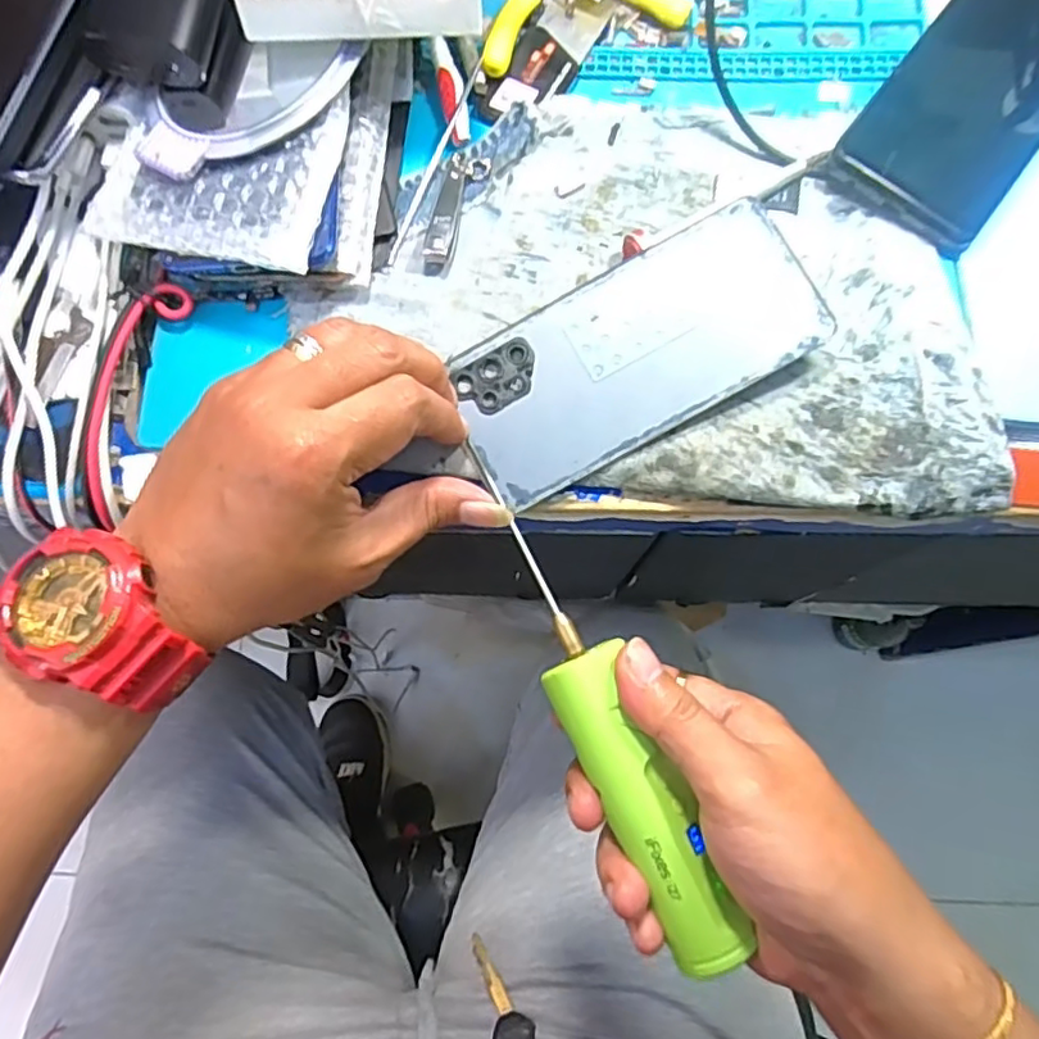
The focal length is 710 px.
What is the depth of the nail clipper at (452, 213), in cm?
32.0
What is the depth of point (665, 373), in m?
0.291
